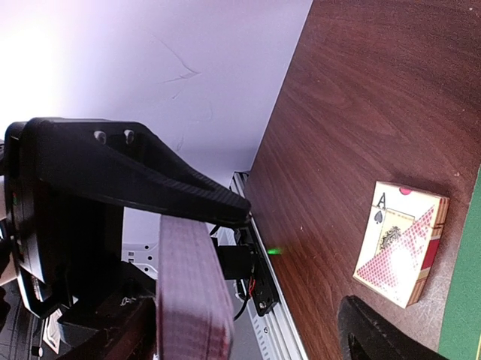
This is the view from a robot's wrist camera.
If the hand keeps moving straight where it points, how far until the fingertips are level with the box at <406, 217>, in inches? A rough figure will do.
3 in forward.

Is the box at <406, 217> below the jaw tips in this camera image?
No.

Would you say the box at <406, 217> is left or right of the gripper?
Hmm, right.

